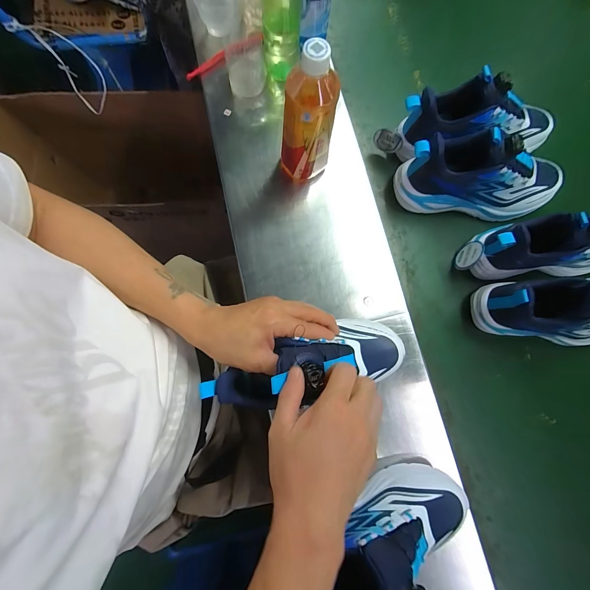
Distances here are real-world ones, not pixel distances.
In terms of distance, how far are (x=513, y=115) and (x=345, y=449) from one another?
0.524 meters

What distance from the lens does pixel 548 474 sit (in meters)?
0.425

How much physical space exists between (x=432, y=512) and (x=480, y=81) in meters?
0.560

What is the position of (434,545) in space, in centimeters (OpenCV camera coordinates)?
(15.8, 28.4, 32.7)

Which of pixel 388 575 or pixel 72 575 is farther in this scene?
pixel 388 575

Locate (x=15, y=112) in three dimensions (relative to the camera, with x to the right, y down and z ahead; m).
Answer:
(-0.788, -0.516, 0.781)

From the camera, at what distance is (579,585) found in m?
0.401

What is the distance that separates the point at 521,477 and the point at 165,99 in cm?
112.4

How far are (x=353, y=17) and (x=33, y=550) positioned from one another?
2.758 ft

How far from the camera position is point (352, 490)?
0.236 metres

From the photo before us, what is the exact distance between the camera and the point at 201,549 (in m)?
0.885

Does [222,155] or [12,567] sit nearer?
[12,567]

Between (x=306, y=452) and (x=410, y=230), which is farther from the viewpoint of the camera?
(x=410, y=230)

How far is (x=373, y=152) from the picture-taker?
506 millimetres

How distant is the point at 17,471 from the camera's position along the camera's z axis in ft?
0.536

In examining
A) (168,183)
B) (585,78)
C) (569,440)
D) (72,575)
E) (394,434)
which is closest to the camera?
(72,575)

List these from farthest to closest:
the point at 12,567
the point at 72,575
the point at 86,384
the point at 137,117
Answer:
1. the point at 137,117
2. the point at 86,384
3. the point at 72,575
4. the point at 12,567

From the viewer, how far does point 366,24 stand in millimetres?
542

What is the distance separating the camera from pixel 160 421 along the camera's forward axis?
0.915ft

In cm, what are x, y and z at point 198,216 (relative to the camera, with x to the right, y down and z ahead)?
(-26.1, -21.3, 75.9)

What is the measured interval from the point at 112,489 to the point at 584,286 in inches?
22.18

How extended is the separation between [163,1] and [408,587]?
47.23 inches

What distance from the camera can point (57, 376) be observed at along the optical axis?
0.215 metres
